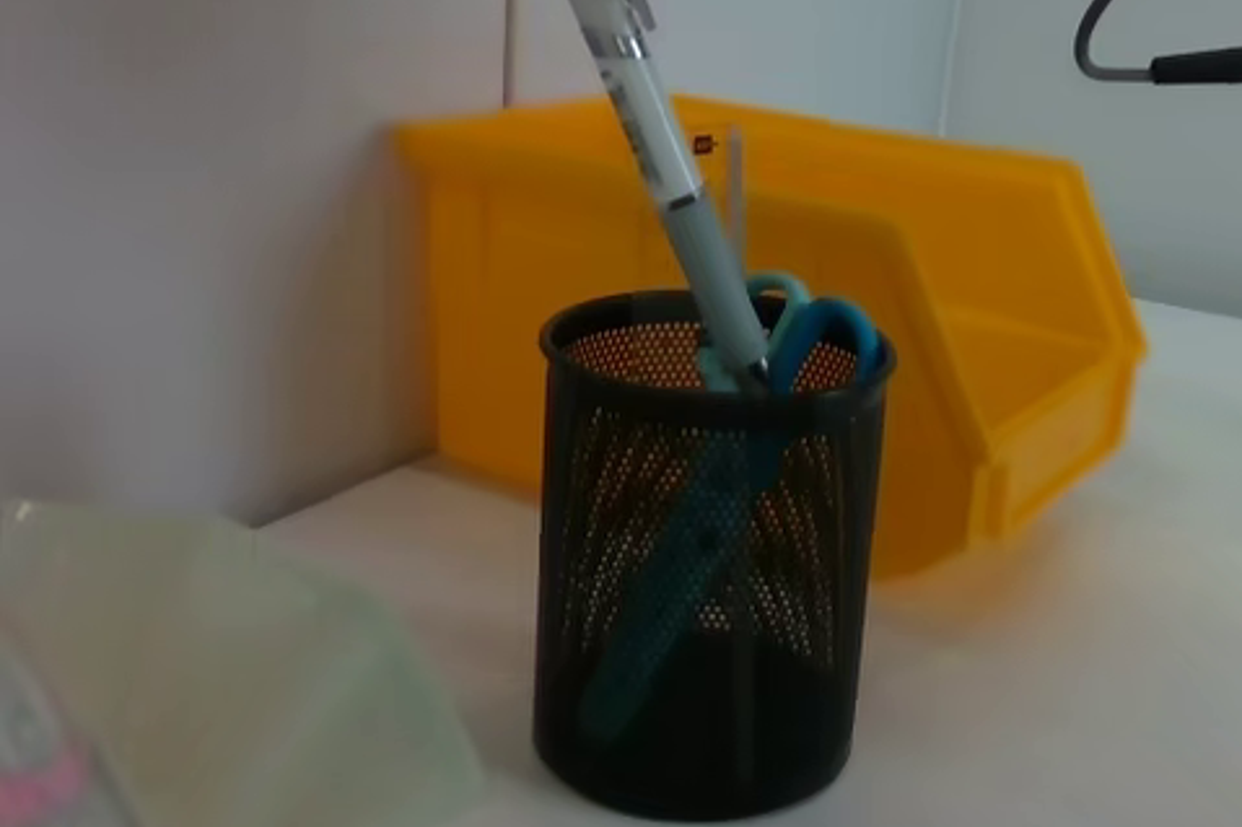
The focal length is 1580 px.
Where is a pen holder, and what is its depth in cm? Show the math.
Pixel: (706, 514)
Endpoints: (543, 541), (868, 578)
Apparent span = √((868 - 543)² + (578 - 541)²) = 327 px
Actual span ≈ 7.6 cm
Distance = focal length × actual span / apparent span = 1580 × 7.6 / 327 = 36.7 cm
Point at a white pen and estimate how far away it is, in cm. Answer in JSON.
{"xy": [613, 34], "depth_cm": 33.2}
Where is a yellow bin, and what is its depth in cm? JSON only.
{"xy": [971, 250], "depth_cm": 56.1}
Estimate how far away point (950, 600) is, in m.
0.482
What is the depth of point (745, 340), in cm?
36.7
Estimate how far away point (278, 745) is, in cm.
32.1
